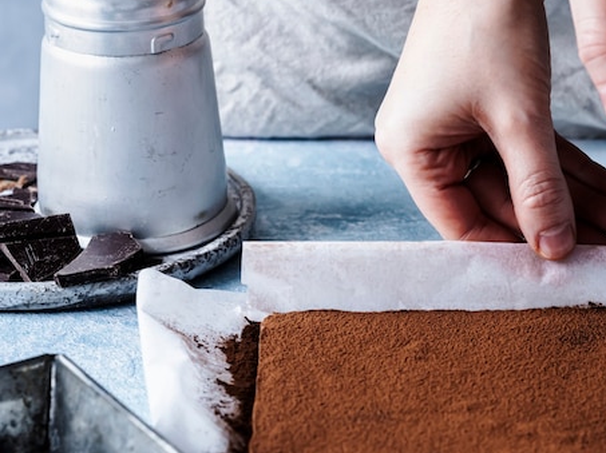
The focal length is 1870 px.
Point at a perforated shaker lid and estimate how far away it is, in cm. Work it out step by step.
Pixel: (123, 6)
Edges: (42, 7), (202, 3)
Span in the image = sqrt((202 - 42)^2 + (7 - 3)^2) = 160 px
Physical span ≈ 8.0 cm
Distance = focal length * physical span / span in the image = 1870 * 8.0 / 160 = 93.5 cm
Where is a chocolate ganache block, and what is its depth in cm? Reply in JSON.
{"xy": [484, 416], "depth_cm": 75.8}
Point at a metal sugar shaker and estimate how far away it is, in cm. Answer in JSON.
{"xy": [131, 104], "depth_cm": 93.6}
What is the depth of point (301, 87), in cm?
116.1
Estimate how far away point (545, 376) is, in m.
0.79
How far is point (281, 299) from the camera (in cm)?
86.3
